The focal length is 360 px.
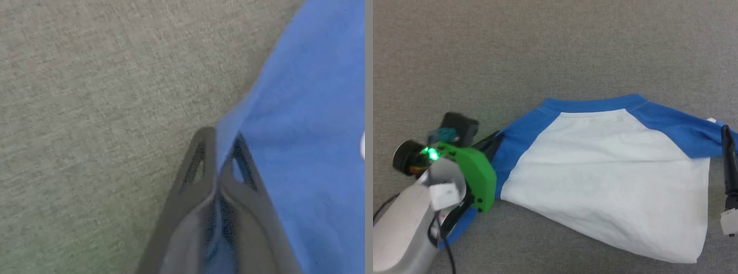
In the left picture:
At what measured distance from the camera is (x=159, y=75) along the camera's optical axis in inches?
4.74

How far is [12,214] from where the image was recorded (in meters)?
0.107

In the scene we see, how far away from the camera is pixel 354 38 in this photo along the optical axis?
0.127 m

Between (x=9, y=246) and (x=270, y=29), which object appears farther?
(x=270, y=29)

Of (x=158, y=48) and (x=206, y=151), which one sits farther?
(x=158, y=48)

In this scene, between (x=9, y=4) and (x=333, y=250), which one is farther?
(x=9, y=4)

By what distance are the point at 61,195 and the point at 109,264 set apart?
24 mm

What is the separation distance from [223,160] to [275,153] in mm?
28

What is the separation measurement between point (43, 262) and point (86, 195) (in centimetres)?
2.1

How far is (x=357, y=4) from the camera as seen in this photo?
13.0cm

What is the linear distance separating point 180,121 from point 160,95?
0.011 m

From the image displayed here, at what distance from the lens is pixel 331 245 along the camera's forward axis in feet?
0.342

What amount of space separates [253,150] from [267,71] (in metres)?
0.027

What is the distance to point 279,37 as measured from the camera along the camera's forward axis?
0.126 metres

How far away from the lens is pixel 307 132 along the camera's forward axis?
116 millimetres

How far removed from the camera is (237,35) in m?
0.126

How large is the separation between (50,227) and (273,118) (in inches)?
2.95

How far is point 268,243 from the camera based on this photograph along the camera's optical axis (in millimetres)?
69

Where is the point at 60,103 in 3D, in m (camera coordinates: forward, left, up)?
(0.116, 0.039, 0.011)

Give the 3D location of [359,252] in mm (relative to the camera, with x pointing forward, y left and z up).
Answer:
(104, -52, -34)

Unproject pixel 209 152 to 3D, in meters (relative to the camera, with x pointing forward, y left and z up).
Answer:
(0.093, -0.007, -0.004)
